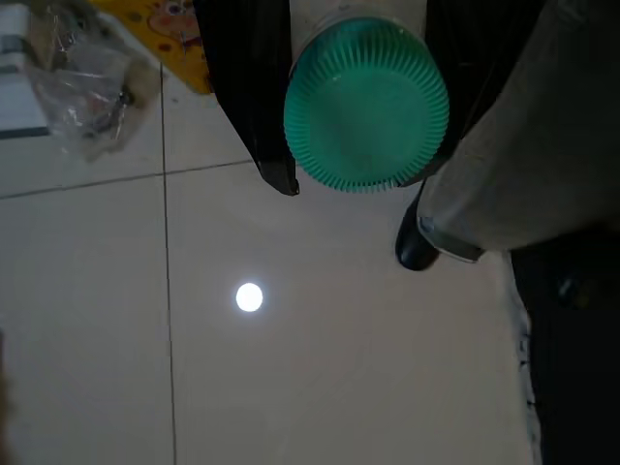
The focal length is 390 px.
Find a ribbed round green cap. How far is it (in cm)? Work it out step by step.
Location: (366, 106)
Endpoints: (366, 18), (366, 190)
Size in the image = 190 - 18 = 172 px
Actual size ≈ 3.1 cm
Depth = focal length · actual size / size in the image = 390 · 3.1 / 172 = 7.0 cm
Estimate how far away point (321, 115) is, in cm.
7.0
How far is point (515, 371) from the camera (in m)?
0.54
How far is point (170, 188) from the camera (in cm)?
64.5
